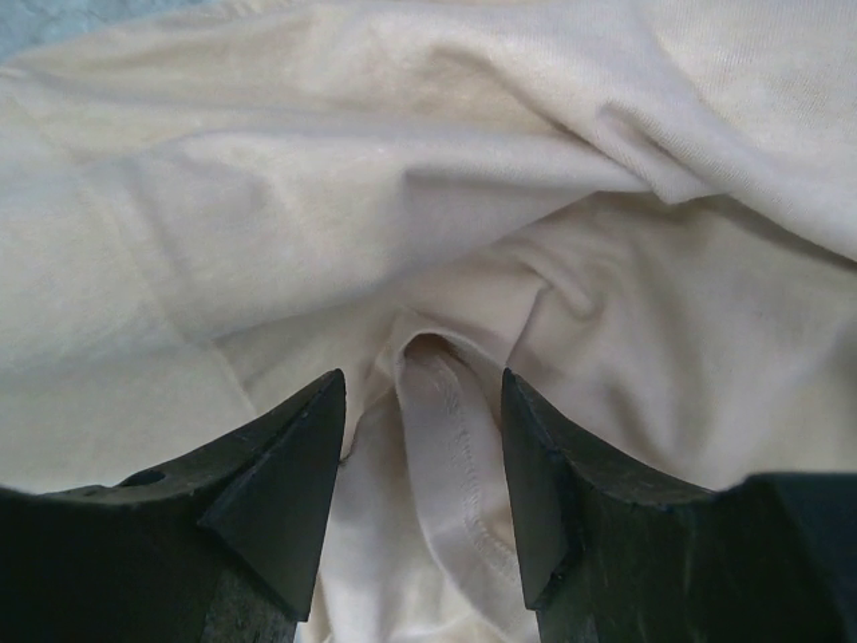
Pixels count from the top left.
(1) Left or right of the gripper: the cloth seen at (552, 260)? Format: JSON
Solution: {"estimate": "right"}
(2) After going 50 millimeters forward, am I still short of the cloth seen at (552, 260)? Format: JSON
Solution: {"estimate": false}
